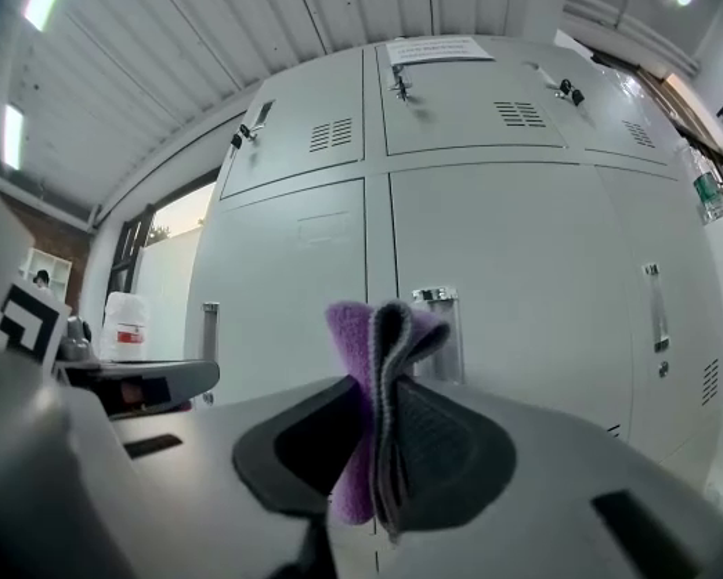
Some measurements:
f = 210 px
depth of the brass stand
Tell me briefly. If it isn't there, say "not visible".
not visible
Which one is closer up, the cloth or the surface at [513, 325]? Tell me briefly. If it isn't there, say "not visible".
Pretty sure it's the cloth.
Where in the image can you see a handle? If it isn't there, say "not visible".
[449, 362]
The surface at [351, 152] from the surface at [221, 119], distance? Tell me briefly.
It's about 178.8 cm.
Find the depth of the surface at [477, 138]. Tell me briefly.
Close to 20.8 cm.
